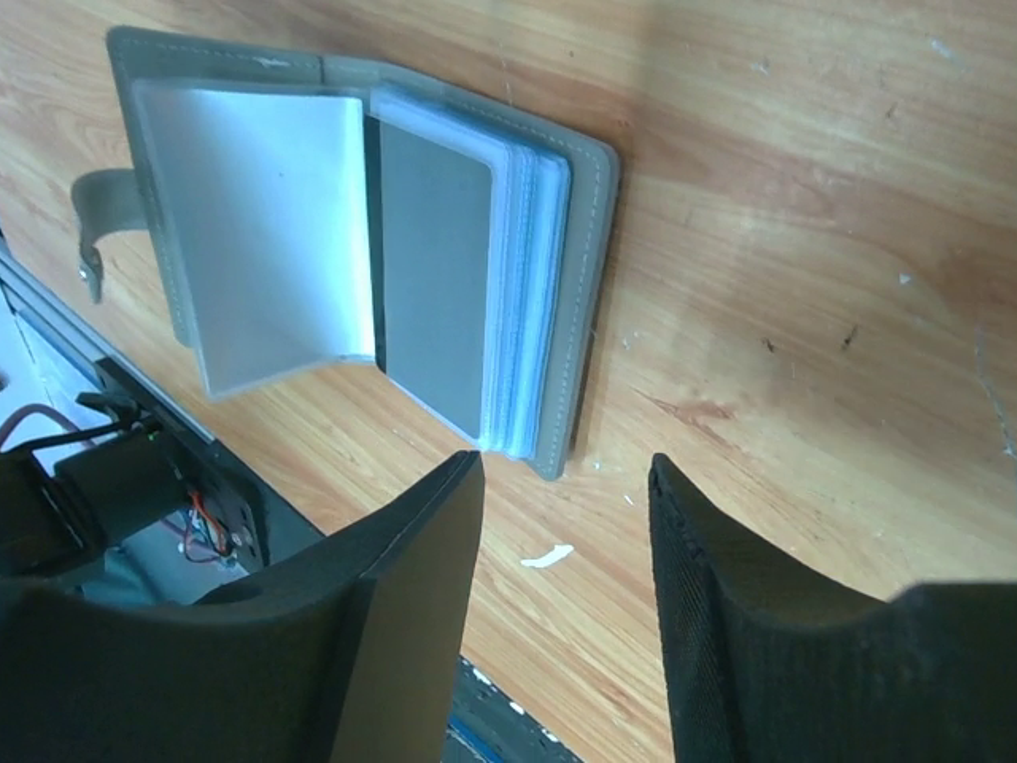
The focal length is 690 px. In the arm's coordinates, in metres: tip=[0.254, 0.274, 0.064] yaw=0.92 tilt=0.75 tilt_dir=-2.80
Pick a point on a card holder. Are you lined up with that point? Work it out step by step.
Card holder: at (515, 417)
Going straight down, the gripper lands at: (670, 389)
Gap right in the picture: about -0.045 m
Gap up in the picture: about -0.019 m
Picture right, in the arm's axes = (cos(yaw), sin(yaw)) = (cos(0.92), sin(0.92)) = (0.606, 0.796)
Picture up, in the arm's axes = (-sin(yaw), cos(yaw)) = (-0.796, 0.606)
Move = gap right * picture right + gap up * picture up = -0.045 * (0.606, 0.796) + (-0.019) * (-0.796, 0.606) = (-0.012, -0.047) m
New position = tip + move = (0.254, 0.274) + (-0.012, -0.047) = (0.242, 0.227) m
Length of the move = sqrt((-0.012)^2 + (-0.047)^2) = 0.049 m
Lined up (within 0.02 m)? 0.049 >= 0.02, so no
